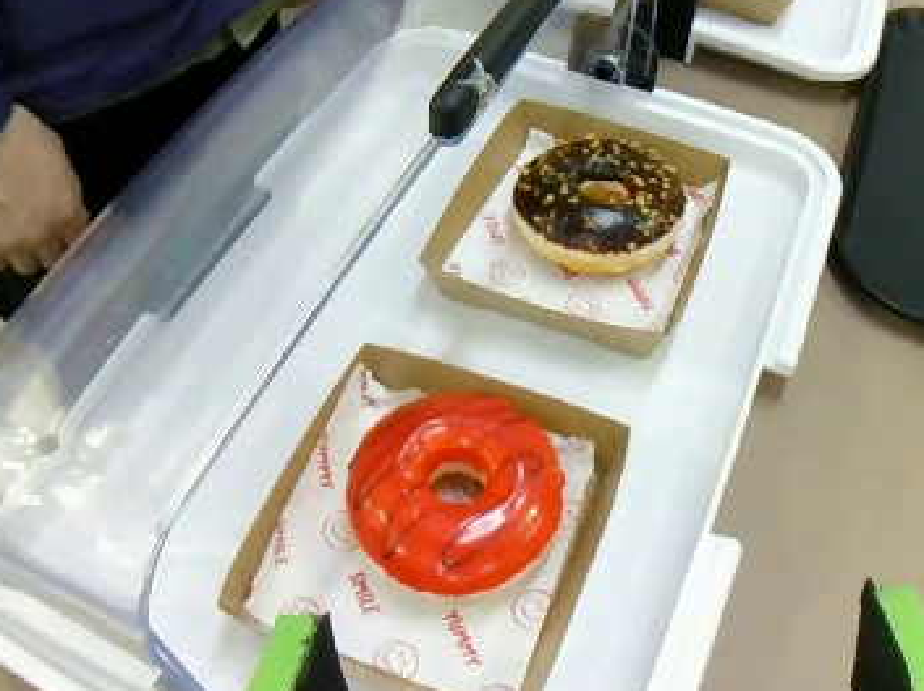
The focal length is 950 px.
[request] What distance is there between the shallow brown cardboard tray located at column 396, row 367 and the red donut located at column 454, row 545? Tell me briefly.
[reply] 9.9 centimetres or so.
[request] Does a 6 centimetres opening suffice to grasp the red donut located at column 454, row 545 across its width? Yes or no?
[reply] no
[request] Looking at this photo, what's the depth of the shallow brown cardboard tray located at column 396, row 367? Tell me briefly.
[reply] It's about 43.2 centimetres away.
